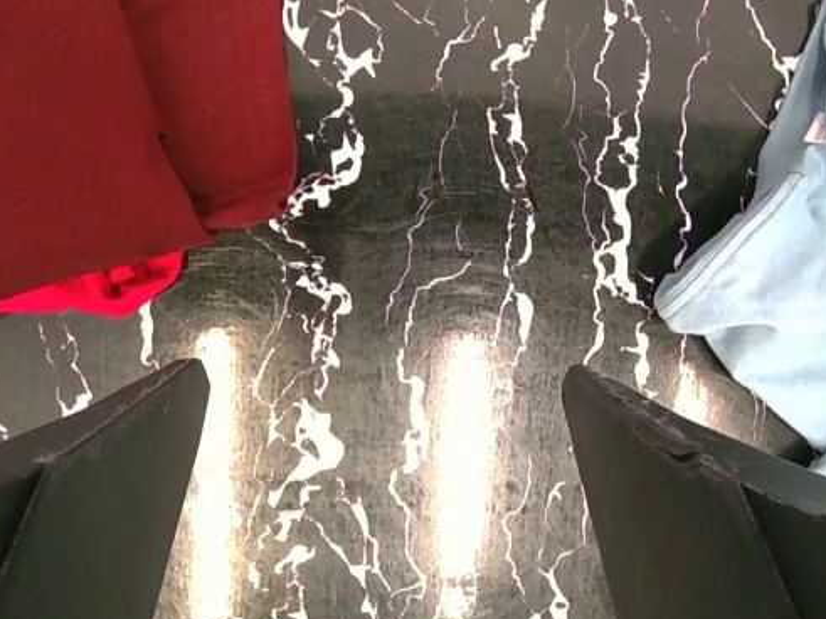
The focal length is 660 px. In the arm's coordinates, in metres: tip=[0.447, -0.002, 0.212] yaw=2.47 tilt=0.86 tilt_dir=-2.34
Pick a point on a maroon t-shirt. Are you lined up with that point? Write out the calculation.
Maroon t-shirt: at (21, 74)
Going straight down, the gripper lands at: (346, 329)
Error right in the image ≈ -0.127 m
Error up in the image ≈ 0.100 m
Image right, in the arm's axes = (cos(yaw), sin(yaw)) = (cos(2.47), sin(2.47)) = (-0.783, 0.622)
Image up, in the arm's axes = (-sin(yaw), cos(yaw)) = (-0.622, -0.783)
Move = error right · image right + error up · image up = -0.127 · (-0.783, 0.622) + 0.100 · (-0.622, -0.783) = (0.037, -0.157) m
Target = tip + move = (0.447, -0.002) + (0.037, -0.157) = (0.484, -0.159) m
Length of the move = √(0.037² + (-0.157)²) = 0.161 m
Lined up (within 0.02 m)? 0.161 ≥ 0.02, so no
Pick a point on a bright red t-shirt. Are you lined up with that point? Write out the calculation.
Bright red t-shirt: at (88, 290)
Going straight down, the gripper lands at: (346, 329)
Error right in the image ≈ -0.122 m
Error up in the image ≈ 0.019 m
Image right, in the arm's axes = (cos(yaw), sin(yaw)) = (cos(2.47), sin(2.47)) = (-0.783, 0.622)
Image up, in the arm's axes = (-sin(yaw), cos(yaw)) = (-0.622, -0.783)
Move = error right · image right + error up · image up = -0.122 · (-0.783, 0.622) + 0.019 · (-0.622, -0.783) = (0.084, -0.091) m
Target = tip + move = (0.447, -0.002) + (0.084, -0.091) = (0.531, -0.093) m
Length of the move = √(0.084² + (-0.091)²) = 0.124 m
Lined up (within 0.02 m)? 0.124 ≥ 0.02, so no
